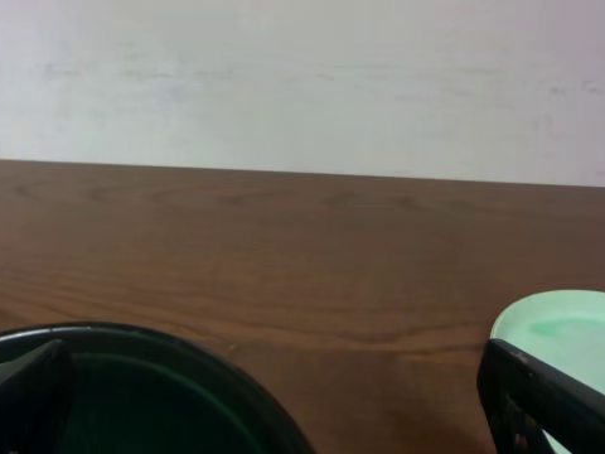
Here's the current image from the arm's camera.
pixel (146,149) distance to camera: 60.7 cm
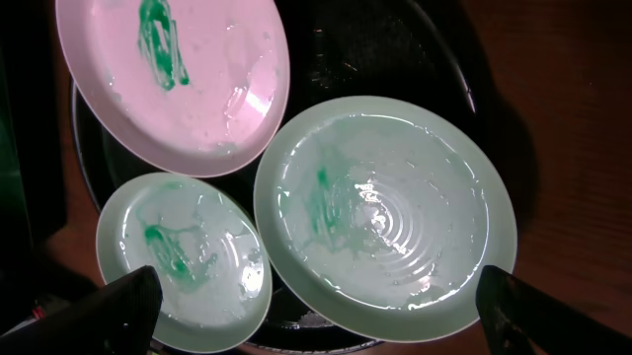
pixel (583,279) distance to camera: 22.7 cm
